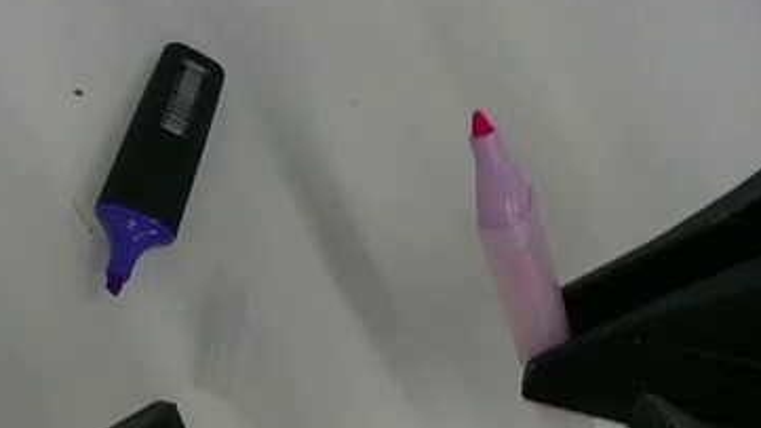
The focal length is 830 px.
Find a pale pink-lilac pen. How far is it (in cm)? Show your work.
Position in the image: (506, 203)
Edge pixels: (481, 242), (543, 226)
Span in the image = sqrt((543 - 481)^2 + (242 - 226)^2) = 64 px
Actual span: about 1.5 cm
Depth = focal length * actual span / span in the image = 830 * 1.5 / 64 = 19.5 cm
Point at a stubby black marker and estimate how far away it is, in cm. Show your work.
Position in the image: (146, 195)
Edge pixels: (116, 159), (190, 184)
Span in the image = sqrt((190 - 116)^2 + (184 - 159)^2) = 78 px
Actual span: about 2.5 cm
Depth = focal length * actual span / span in the image = 830 * 2.5 / 78 = 26.6 cm
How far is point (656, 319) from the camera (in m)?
0.187
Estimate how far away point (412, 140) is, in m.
0.362
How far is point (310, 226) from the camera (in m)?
0.321
